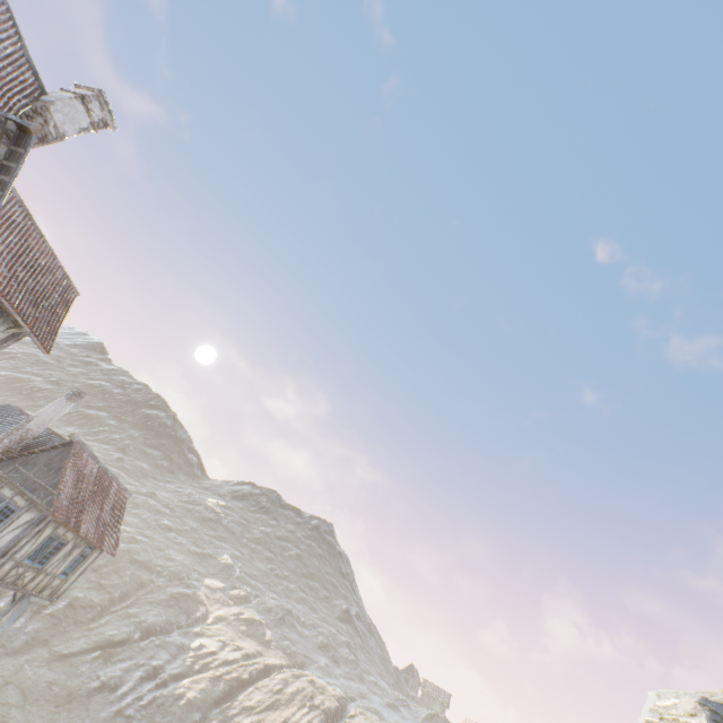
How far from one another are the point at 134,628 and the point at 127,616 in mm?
1942

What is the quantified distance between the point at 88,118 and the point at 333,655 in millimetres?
77856

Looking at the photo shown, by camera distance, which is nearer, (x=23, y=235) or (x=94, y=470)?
(x=23, y=235)

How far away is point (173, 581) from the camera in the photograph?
5303cm

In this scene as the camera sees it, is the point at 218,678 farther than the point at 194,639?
No

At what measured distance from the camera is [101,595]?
4069 cm

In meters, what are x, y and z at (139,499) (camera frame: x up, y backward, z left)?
(-28.09, -73.38, 45.06)

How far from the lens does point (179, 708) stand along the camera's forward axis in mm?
32656

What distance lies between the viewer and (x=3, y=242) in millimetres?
12648

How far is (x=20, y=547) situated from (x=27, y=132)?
16.6 metres

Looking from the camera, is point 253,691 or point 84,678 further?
point 253,691

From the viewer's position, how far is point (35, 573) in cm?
1731

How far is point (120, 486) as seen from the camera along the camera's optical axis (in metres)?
23.1

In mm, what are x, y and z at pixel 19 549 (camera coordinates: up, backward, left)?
(-8240, -15836, 14970)

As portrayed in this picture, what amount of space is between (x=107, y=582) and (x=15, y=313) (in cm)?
4549

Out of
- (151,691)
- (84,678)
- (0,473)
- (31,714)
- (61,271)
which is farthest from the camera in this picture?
(151,691)

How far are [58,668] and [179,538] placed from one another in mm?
39856

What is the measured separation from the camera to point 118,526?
22500 millimetres

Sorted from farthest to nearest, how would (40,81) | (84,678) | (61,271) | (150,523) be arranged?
(150,523)
(84,678)
(61,271)
(40,81)

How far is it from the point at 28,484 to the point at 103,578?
36.8m

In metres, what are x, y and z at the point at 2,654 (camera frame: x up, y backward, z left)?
(-23.43, -28.89, 28.66)

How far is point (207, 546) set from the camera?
73438 mm

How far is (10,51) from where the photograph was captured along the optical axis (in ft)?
39.6
